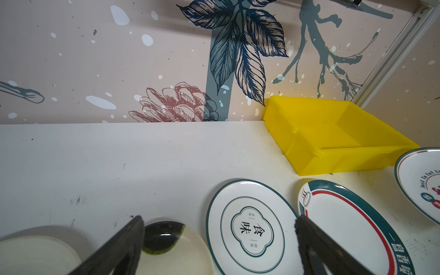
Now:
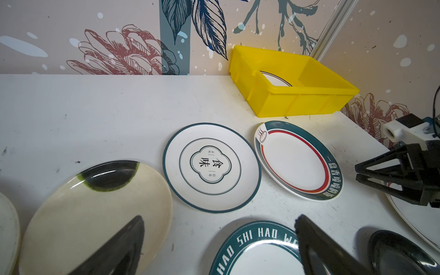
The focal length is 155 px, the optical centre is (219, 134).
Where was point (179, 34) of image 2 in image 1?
[222, 86]
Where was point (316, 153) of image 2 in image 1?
[374, 226]
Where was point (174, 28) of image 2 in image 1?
[218, 82]
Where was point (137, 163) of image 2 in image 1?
[182, 225]
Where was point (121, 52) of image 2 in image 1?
[171, 103]
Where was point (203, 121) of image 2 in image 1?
[243, 176]
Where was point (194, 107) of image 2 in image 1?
[233, 157]
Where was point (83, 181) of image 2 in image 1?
hidden
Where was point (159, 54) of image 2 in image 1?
[203, 104]
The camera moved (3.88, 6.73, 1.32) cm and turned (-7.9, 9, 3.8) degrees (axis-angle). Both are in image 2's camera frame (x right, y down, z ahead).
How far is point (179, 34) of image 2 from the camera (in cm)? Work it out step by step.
Match in image 1: (222, 86)
Lens distortion: small, but non-square pixels can throw off triangulation
Depth: about 43.9 cm
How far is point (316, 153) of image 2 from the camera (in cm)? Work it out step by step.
Match in image 1: (374, 226)
Lens distortion: small, but non-square pixels can throw off triangulation
Depth: about 38.3 cm
